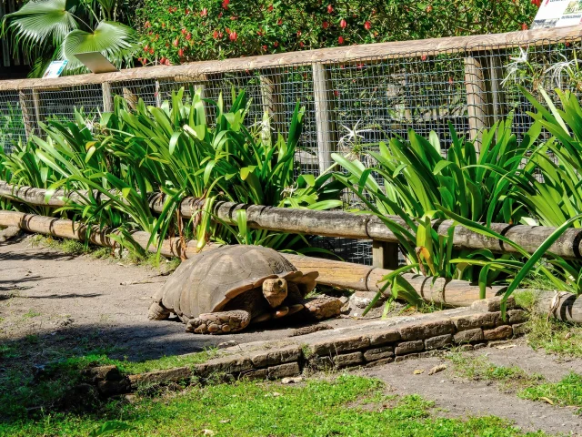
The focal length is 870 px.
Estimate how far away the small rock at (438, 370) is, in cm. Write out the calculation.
Endpoints: (428, 372), (446, 366)
True size ≈ 10.5 cm
Apparent size = √((446 − 428)² + (372 − 366)²) = 19 px
Distance = focal length × true size ÷ apparent size = 870 × 10.5 ÷ 19 = 480.8 cm
